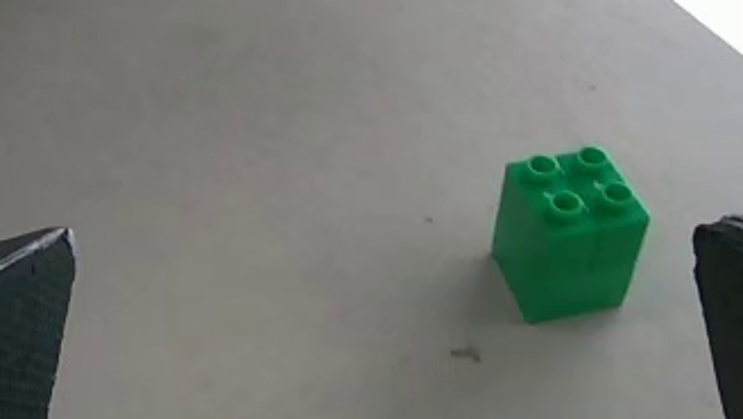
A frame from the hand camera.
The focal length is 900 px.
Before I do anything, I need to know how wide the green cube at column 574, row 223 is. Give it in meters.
I'd estimate 0.047 m.
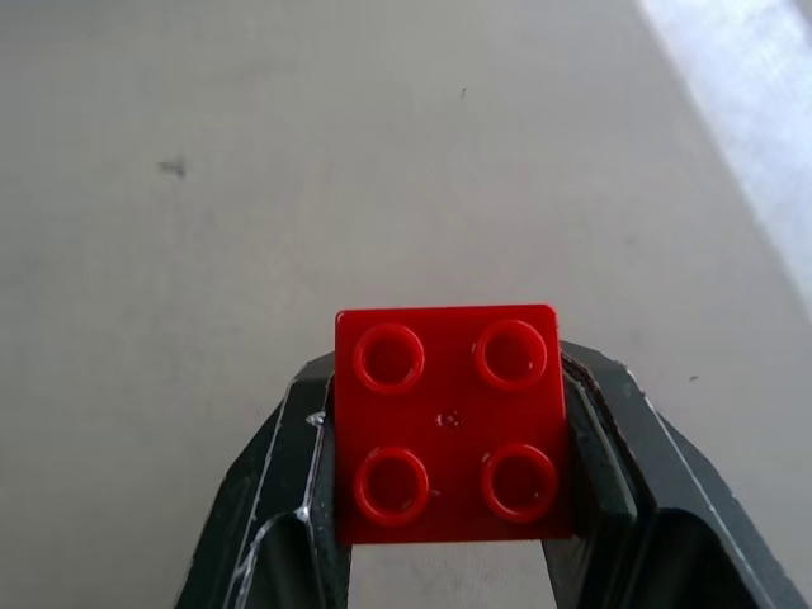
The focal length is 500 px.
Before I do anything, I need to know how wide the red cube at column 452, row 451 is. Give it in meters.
I'd estimate 0.031 m.
